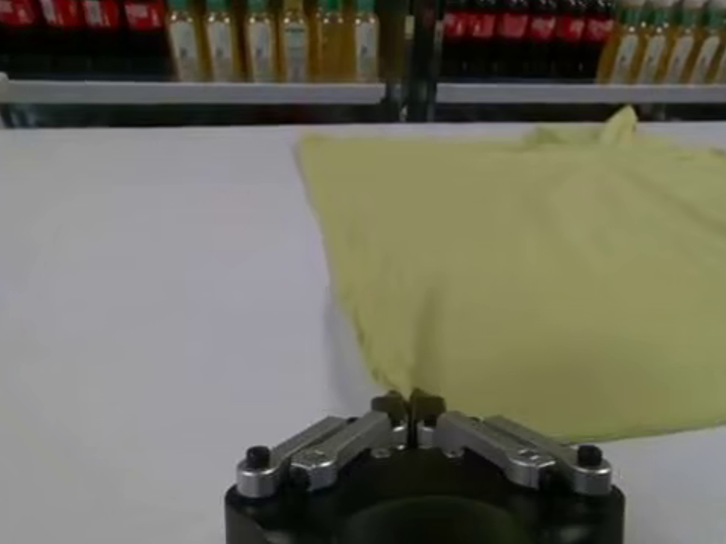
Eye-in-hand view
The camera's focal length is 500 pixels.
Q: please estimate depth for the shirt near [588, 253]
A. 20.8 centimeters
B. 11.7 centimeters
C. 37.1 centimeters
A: C
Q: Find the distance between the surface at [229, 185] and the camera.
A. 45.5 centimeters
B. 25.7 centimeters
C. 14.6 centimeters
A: A
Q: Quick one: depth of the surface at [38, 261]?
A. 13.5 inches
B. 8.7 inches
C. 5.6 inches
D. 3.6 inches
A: A
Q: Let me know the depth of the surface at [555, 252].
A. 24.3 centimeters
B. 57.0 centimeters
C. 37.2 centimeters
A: C
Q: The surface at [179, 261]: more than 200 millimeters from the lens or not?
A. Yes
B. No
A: A
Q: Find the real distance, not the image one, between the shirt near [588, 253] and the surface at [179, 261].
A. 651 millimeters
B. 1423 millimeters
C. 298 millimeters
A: C
